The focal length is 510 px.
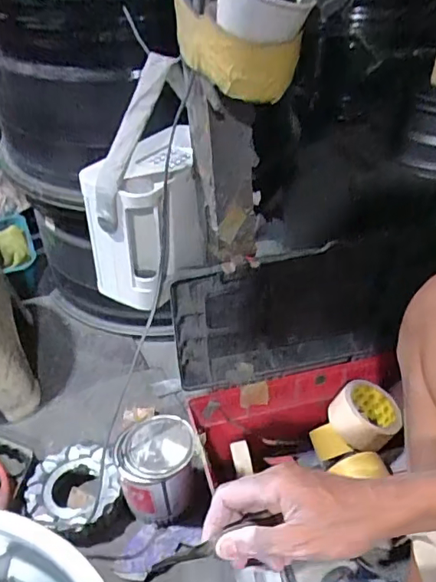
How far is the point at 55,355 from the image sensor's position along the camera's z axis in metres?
1.017

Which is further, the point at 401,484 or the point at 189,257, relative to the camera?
the point at 189,257

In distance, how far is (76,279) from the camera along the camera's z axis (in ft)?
3.313

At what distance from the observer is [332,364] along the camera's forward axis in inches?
30.37

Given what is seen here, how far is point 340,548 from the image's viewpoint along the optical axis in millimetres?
331

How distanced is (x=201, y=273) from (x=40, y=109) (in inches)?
15.59

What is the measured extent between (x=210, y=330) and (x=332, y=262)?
0.180 meters

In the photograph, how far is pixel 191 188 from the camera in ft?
2.050

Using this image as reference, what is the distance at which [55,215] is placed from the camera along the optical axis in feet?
3.024

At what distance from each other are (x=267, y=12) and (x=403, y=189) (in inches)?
33.02

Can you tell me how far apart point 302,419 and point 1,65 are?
2.239ft

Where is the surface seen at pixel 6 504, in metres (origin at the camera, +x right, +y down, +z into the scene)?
(-0.290, 0.294, 0.686)

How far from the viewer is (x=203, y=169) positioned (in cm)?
59.8

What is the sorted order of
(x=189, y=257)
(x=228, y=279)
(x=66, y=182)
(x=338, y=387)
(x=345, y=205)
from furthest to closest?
(x=345, y=205), (x=66, y=182), (x=338, y=387), (x=189, y=257), (x=228, y=279)

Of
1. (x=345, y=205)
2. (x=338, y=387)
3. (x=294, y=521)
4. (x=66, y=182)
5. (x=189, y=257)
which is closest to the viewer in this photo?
(x=294, y=521)

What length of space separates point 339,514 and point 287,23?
39.4 cm

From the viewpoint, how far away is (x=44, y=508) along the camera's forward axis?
0.699 metres

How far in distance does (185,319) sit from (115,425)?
0.963ft

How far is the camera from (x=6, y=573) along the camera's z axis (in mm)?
496

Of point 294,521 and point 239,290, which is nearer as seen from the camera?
point 294,521

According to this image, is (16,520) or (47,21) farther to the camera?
(47,21)

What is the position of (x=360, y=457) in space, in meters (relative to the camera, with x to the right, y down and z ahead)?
(0.200, 0.233, 0.681)

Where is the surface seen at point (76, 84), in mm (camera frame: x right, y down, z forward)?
(-194, -280, 763)
